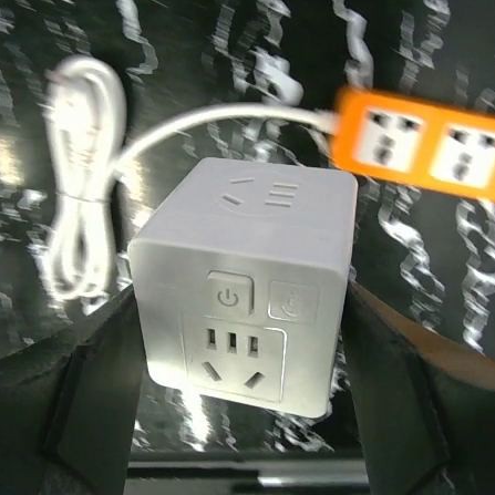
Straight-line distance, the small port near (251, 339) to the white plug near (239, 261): 2.7 centimetres.
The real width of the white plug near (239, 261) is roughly 5.6 centimetres.
